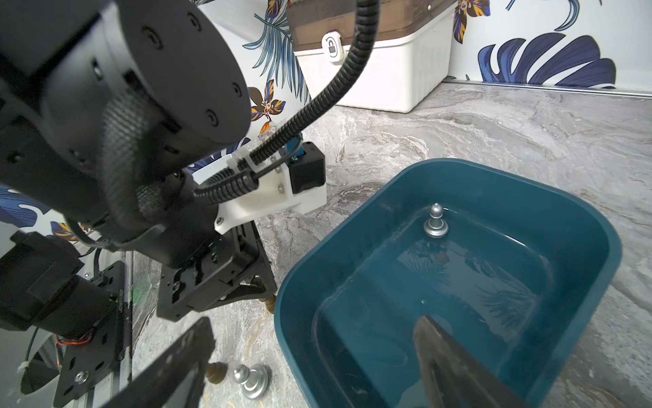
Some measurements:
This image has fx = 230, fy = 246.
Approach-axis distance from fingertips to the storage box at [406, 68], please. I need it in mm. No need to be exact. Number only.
406
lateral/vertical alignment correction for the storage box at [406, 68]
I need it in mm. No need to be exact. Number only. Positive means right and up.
(160, 101)
